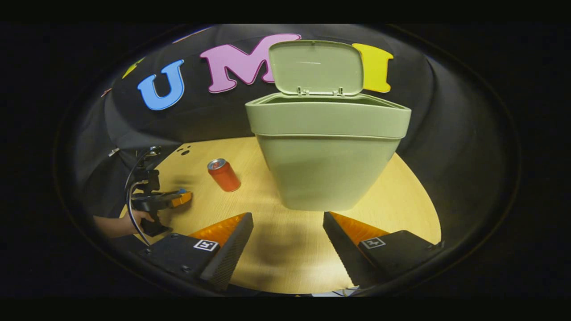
the point at [315, 221] distance from lens: 0.289 m
bin pixel: [328, 146]
